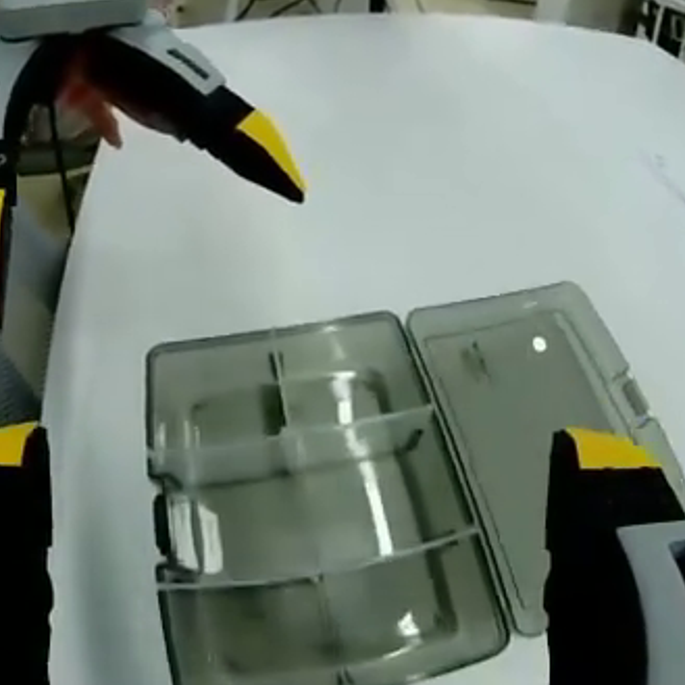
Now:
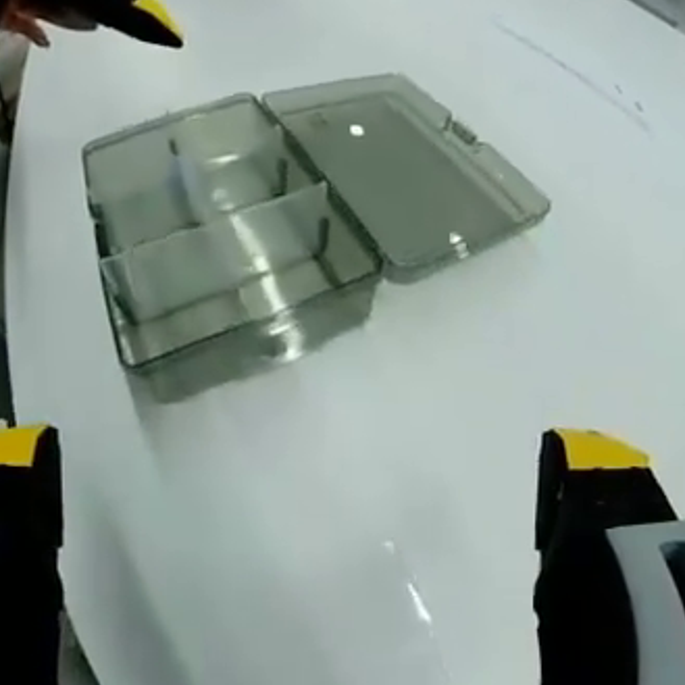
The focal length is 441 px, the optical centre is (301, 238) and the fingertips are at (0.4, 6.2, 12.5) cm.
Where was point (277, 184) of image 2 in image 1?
[404, 444]
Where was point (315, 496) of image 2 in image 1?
out of view
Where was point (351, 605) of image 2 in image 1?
out of view
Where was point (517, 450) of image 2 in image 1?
out of view
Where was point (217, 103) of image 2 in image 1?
[345, 319]
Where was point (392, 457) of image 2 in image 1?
out of view
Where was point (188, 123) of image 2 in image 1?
[299, 341]
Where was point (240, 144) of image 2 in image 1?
[364, 362]
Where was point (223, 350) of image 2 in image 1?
out of view
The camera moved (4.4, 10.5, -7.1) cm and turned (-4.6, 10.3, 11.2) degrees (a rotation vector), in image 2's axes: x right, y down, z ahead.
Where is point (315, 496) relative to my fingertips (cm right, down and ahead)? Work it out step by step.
Match in image 1: out of view, so can't triangulate
Depth ~ 16.1 cm
Right of the camera ~ 0.6 cm
Down from the camera ~ 10.7 cm
From the fingertips = (right, down, depth) - fingertips = (0.6, 10.7, 16.1) - (0.4, 6.2, 12.5) = (0.2, 4.5, 3.6) cm
Between the fingers? no
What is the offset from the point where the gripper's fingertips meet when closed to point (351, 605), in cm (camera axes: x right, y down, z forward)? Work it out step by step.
Match in image 1: out of view, so can't triangulate
Depth ~ 12.8 cm
Right of the camera ~ 2.0 cm
Down from the camera ~ 14.4 cm
From the fingertips = (right, down, depth) - fingertips = (2.0, 14.4, 12.8) - (0.4, 6.2, 12.5) = (1.6, 8.2, 0.3) cm
Between the fingers? no
